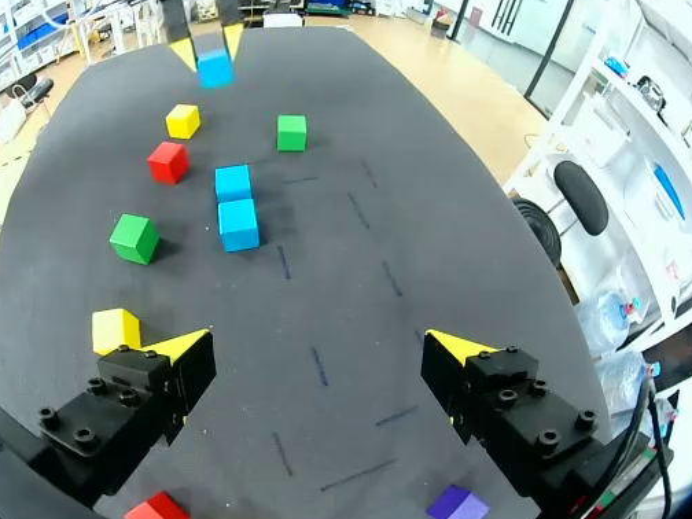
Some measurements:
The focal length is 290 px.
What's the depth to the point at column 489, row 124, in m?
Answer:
Looks like 1.903 m.
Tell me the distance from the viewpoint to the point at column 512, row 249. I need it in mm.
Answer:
Roughly 292 mm.
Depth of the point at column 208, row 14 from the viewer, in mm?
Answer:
2108 mm from the camera.
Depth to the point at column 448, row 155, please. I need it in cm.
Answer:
Maybe 35.1 cm.
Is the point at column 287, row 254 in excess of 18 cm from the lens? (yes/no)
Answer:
yes
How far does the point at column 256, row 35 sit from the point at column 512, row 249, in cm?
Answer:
The distance is about 64.9 cm.
